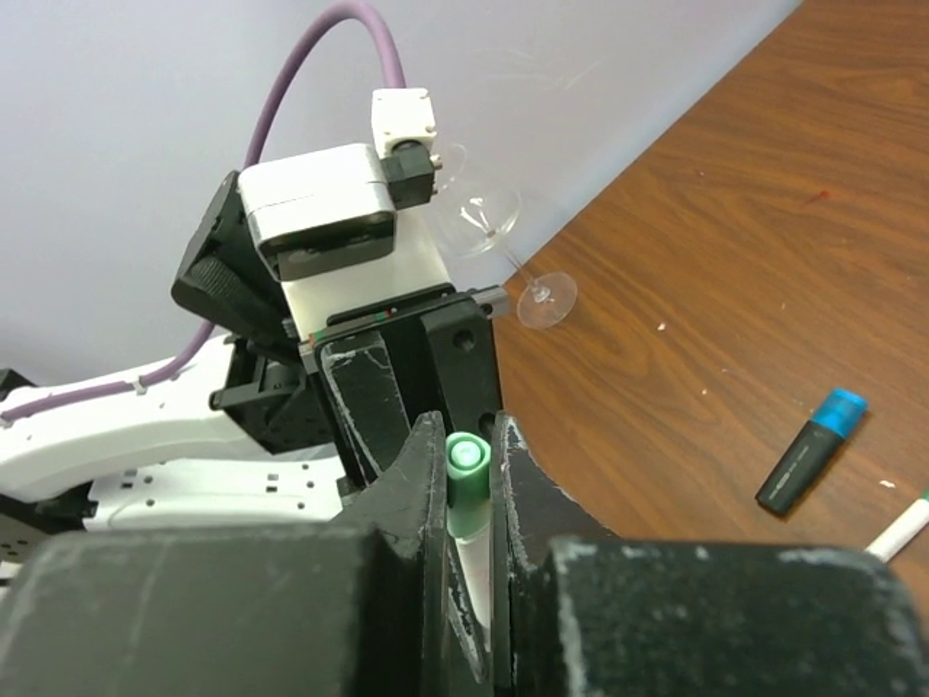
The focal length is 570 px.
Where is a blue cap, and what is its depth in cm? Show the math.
Location: (844, 407)
Edges: (829, 429), (850, 392)
Size in the image = sqrt((850 - 829)**2 + (429 - 392)**2) = 43 px
True size ~ 3.2 cm
Depth = focal length * true size / size in the image = 570 * 3.2 / 43 = 42.4 cm
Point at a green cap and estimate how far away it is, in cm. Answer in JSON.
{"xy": [466, 450], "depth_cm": 11.9}
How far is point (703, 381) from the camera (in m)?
0.511
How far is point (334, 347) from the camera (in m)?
0.192
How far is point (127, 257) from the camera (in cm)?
58.0
